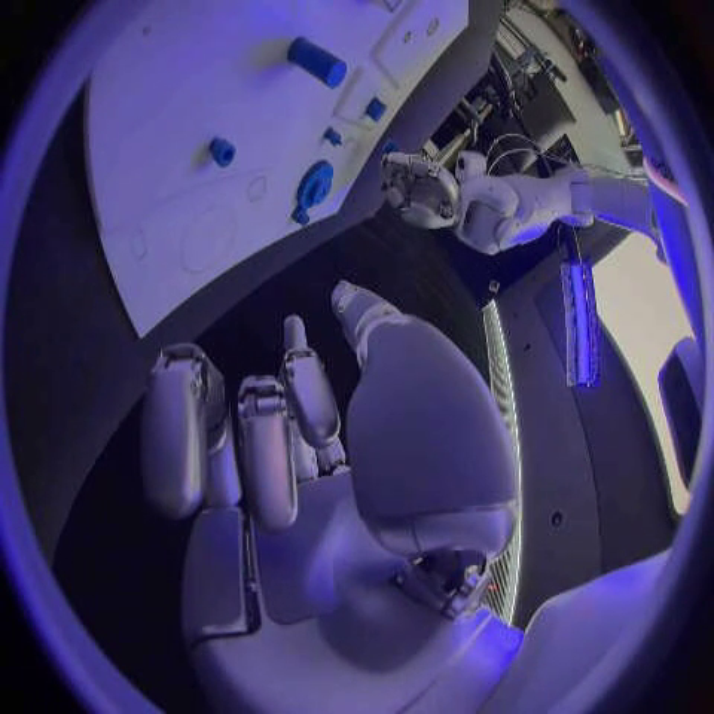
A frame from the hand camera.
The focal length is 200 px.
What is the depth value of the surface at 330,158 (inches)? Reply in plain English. From the viewpoint of this photo, the surface at 330,158 is 8.8 inches away.
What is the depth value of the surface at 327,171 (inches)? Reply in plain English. From the viewpoint of this photo, the surface at 327,171 is 8.7 inches away.
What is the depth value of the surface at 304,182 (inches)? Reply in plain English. From the viewpoint of this photo, the surface at 304,182 is 8.3 inches away.
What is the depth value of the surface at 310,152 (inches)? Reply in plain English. From the viewpoint of this photo, the surface at 310,152 is 7.1 inches away.
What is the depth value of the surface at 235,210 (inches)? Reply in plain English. From the viewpoint of this photo, the surface at 235,210 is 6.2 inches away.
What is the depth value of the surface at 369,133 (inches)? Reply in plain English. From the viewpoint of this photo, the surface at 369,133 is 9.3 inches away.
